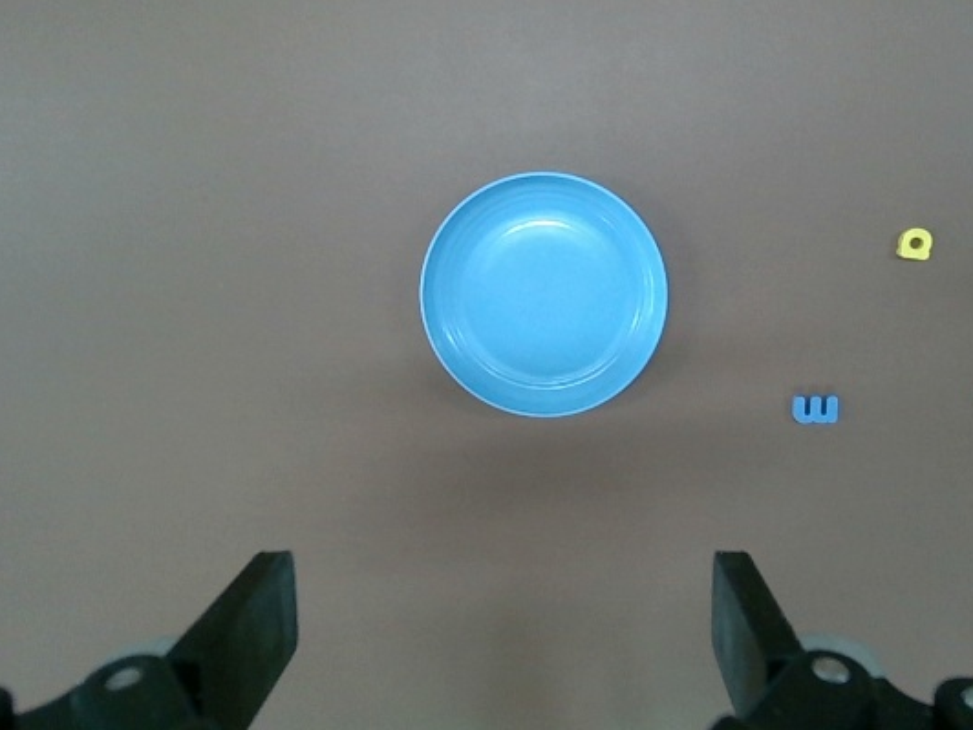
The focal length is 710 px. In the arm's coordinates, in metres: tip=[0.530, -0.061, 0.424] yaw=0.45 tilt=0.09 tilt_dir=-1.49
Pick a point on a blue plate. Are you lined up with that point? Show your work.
Blue plate: at (544, 295)
Spot straight below the gripper: (555, 284)
Offset right in the image ≈ -0.010 m
Offset up in the image ≈ -0.010 m
Image right, in the arm's axes = (cos(yaw), sin(yaw)) = (cos(0.45), sin(0.45)) = (0.900, 0.435)
Image up, in the arm's axes = (-sin(yaw), cos(yaw)) = (-0.435, 0.900)
Move = offset right · image right + offset up · image up = -0.010 · (0.900, 0.435) + (-0.010) · (-0.435, 0.900) = (-0.005, -0.013) m
New position = tip + move = (0.530, -0.061) + (-0.005, -0.013) = (0.525, -0.074) m
Length of the move = √((-0.005)² + (-0.013)²) = 0.014 m
Lined up (within 0.02 m)? 0.014 < 0.02, so yes
